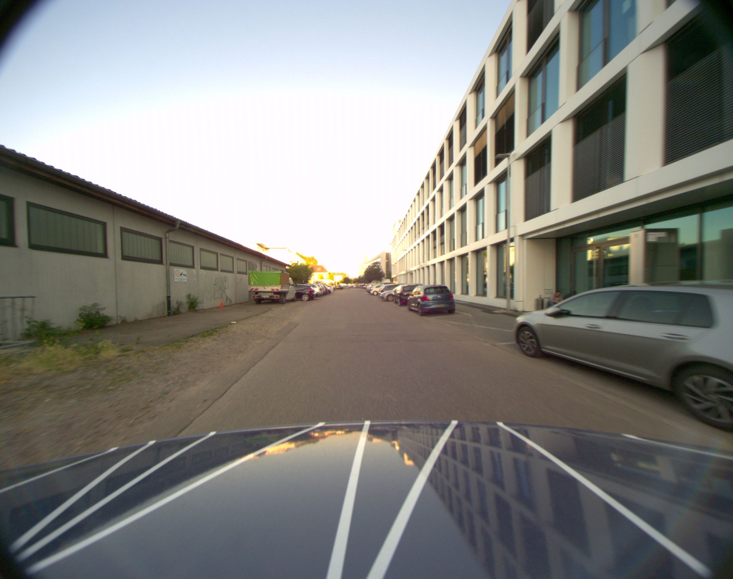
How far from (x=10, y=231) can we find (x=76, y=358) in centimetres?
348

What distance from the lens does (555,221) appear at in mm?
9010

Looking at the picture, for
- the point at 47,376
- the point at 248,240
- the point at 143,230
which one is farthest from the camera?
the point at 248,240

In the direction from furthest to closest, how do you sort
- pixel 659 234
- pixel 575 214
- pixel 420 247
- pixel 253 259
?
pixel 420 247 → pixel 253 259 → pixel 575 214 → pixel 659 234

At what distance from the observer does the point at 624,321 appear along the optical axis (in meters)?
3.28

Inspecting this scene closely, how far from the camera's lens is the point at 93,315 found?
705 centimetres

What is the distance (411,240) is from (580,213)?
109 ft

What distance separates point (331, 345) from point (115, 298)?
6.78m

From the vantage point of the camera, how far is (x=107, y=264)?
7501 millimetres

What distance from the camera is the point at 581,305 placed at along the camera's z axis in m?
4.19

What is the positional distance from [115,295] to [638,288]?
564 inches

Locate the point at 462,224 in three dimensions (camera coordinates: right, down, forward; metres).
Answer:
(7.03, -5.08, 19.16)

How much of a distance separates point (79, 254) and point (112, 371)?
191 inches

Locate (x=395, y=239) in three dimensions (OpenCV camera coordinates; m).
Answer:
(7.16, -13.70, 67.00)

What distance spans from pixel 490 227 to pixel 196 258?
1504 cm

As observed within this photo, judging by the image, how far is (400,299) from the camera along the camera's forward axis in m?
17.8

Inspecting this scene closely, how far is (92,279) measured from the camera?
7.08 m

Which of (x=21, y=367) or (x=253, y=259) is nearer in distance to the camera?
(x=21, y=367)

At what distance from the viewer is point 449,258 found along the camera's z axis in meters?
22.0

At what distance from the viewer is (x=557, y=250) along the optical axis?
432 inches

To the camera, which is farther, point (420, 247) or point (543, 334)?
point (420, 247)

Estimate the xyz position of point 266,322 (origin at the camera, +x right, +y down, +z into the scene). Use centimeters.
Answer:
(-407, 121, 1029)

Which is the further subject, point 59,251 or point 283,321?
point 283,321
